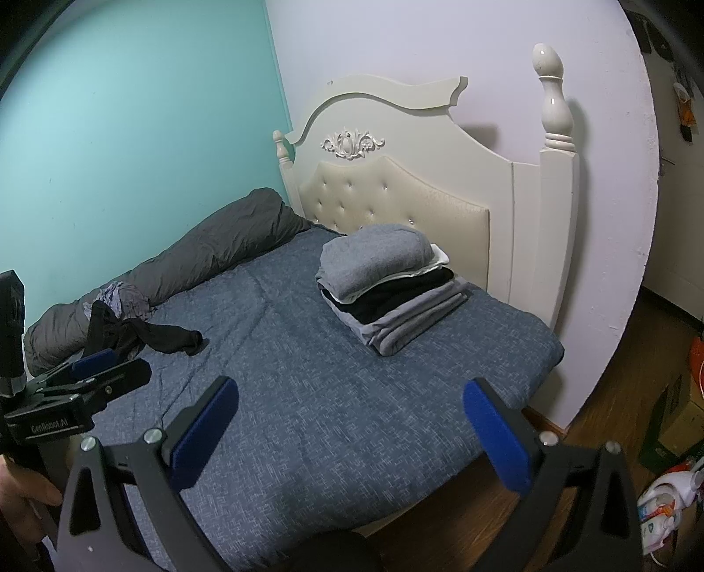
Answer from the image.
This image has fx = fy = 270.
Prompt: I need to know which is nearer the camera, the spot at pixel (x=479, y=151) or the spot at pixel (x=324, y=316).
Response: the spot at pixel (x=479, y=151)

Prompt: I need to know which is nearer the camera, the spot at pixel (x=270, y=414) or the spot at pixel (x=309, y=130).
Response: the spot at pixel (x=270, y=414)

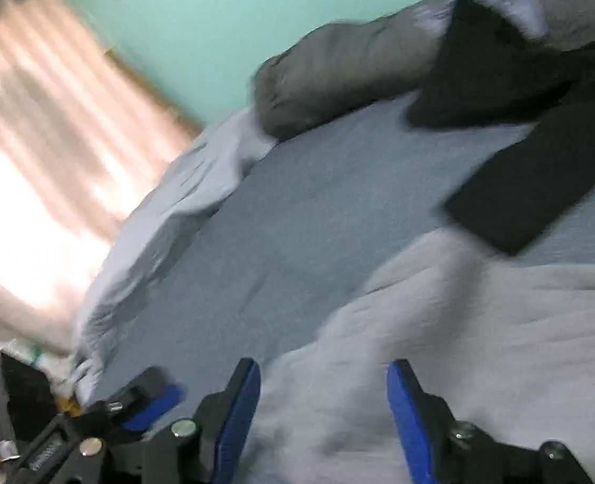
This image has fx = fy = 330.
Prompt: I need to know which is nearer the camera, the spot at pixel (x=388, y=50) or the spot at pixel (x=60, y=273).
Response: the spot at pixel (x=388, y=50)

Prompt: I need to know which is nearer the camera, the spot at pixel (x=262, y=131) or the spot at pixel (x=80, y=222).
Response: the spot at pixel (x=262, y=131)

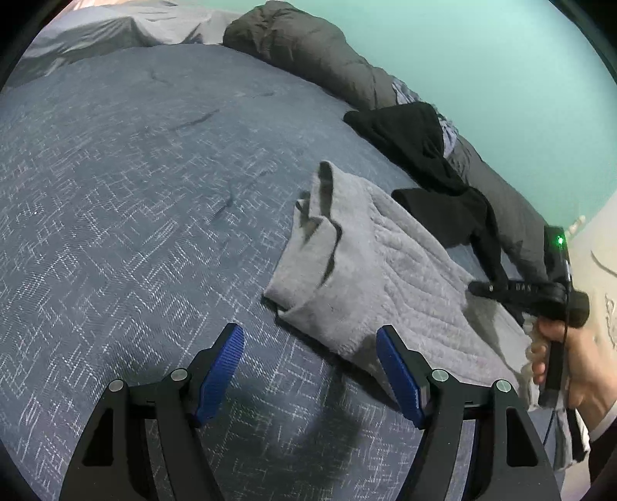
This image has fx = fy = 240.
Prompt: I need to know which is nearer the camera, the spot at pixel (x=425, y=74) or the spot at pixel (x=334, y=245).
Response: the spot at pixel (x=334, y=245)

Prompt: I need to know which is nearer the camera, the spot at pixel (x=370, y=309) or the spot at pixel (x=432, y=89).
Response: the spot at pixel (x=370, y=309)

